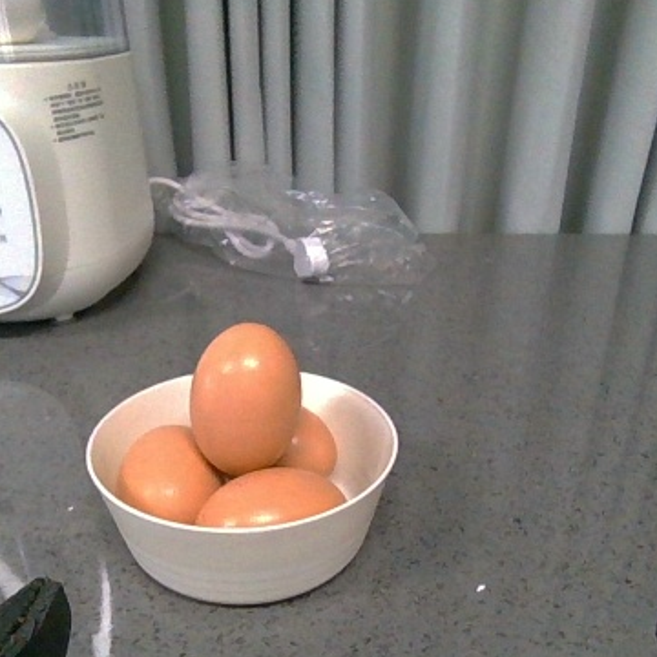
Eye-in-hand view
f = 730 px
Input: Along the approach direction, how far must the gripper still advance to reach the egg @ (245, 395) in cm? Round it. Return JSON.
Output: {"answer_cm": 15}
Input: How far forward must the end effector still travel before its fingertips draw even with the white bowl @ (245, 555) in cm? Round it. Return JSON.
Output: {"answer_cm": 11}
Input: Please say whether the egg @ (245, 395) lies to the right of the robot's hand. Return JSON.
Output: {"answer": false}
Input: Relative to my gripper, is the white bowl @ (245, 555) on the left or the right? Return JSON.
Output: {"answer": "left"}
